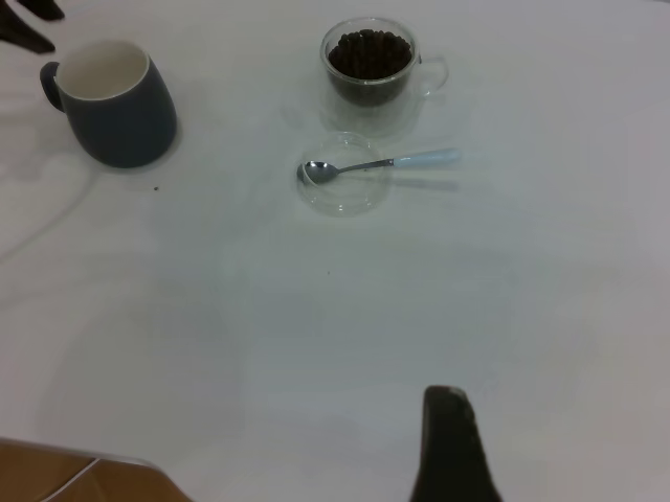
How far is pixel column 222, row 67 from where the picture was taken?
68.0 cm
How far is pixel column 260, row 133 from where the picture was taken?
62.8 cm
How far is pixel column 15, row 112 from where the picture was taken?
65.8 cm
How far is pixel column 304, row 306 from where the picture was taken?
52.5 cm
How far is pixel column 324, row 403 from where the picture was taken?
48.2 cm
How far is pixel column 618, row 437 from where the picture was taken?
45.9 cm
